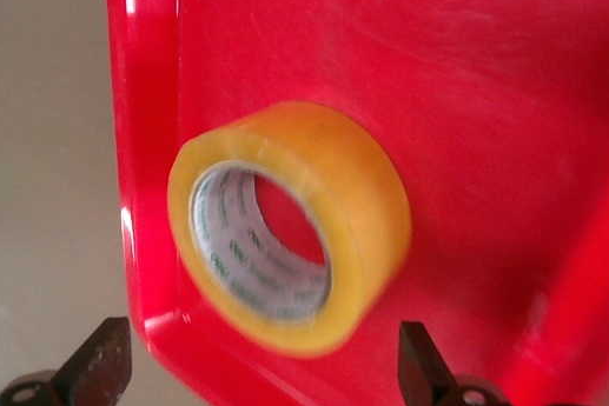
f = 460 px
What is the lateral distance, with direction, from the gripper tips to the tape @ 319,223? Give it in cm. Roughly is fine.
It comes to 2cm right.
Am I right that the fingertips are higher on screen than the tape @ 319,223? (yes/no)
No.
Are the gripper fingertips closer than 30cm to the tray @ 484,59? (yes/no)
yes
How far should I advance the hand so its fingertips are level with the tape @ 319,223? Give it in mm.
Approximately 16mm.
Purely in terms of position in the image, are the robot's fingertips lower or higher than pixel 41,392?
In the image, the robot's fingertips appear higher than pixel 41,392.
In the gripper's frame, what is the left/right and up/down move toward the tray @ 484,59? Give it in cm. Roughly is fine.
Move 8cm right and 10cm up.
